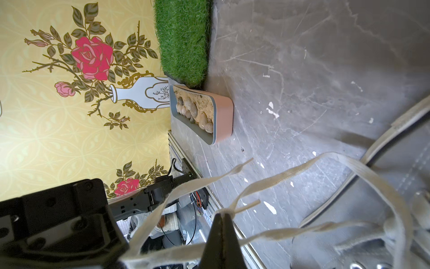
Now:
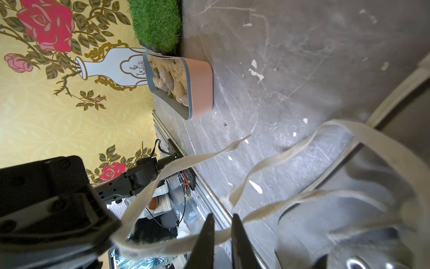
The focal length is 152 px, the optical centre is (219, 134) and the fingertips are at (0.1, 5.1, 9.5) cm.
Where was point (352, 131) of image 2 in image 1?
[349, 165]
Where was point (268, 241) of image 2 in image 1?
[281, 262]
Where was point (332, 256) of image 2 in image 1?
[339, 263]
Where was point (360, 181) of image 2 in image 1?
[358, 204]
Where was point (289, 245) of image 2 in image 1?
[302, 260]
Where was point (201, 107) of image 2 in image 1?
[222, 135]
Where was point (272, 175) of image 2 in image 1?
[285, 197]
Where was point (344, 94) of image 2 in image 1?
[343, 136]
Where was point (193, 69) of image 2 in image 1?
[219, 104]
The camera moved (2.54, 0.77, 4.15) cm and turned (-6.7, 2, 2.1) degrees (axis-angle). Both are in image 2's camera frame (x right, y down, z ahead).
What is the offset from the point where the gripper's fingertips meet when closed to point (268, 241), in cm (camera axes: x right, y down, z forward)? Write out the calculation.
In image 1: (281, 262)
Lens distortion: small, but non-square pixels can throw off triangulation
Depth by eye ~ 24.1 cm
Right of the camera ~ 7.7 cm
Down from the camera ~ 15.9 cm
From the fingertips = (right, down, depth) - fingertips = (7.7, 15.9, 24.1) - (0.1, 5.1, 9.5) = (7.6, 10.8, 14.6) cm
Between the fingers? no
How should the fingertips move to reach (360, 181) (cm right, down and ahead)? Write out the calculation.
In image 1: (358, 204)
Lens distortion: small
Corrected for the turn = (358, 204) rotated by (6.7, -2, -2.1) degrees = (345, 177)
Parallax in x = 345 - 360 = -15 px
Pixels from centre = 345 - 219 = 126 px
Depth = (focal length * move right - pixels from centre * move ahead) / parallax = (152 * 2.54 - 126 * 4.15) / (-15) = (386.08 - 522.9) / (-15) = -136.82 / (-15) = 9.1 cm
Right of the camera ~ 8.5 cm
Down from the camera ~ 2.6 cm
From the fingertips = (right, down, depth) - fingertips = (8.5, 2.6, 9.1) - (0.1, 5.1, 9.5) = (8.4, -2.5, -0.4) cm
Between the fingers? no
